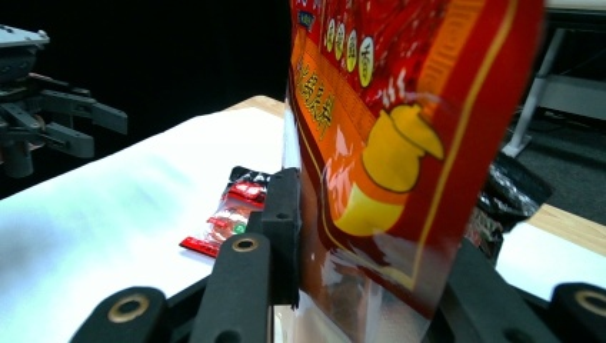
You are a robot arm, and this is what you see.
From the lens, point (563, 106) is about 1.386 m away.
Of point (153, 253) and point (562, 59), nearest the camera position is point (153, 253).
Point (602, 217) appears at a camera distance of 1.208 m.
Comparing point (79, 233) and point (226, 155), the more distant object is point (226, 155).
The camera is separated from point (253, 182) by 0.452 m.
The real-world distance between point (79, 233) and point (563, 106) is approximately 1.805 m.
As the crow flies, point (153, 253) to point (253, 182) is 0.158 m.
